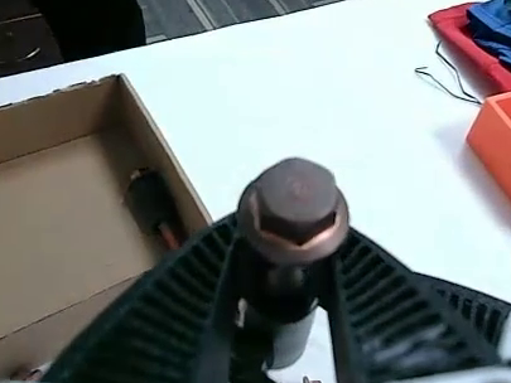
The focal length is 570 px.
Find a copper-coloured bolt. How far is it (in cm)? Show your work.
Pixel: (292, 211)
Edges: (246, 237), (339, 190)
Span in the image = sqrt((339 - 246)^2 + (237 - 190)^2) = 104 px
Actual span: about 2.2 cm
Depth = focal length * actual span / span in the image = 570 * 2.2 / 104 = 12.1 cm
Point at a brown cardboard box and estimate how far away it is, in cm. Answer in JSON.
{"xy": [25, 236], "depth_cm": 37.6}
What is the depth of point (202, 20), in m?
1.735
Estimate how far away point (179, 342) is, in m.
0.091
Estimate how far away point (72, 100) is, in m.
0.409
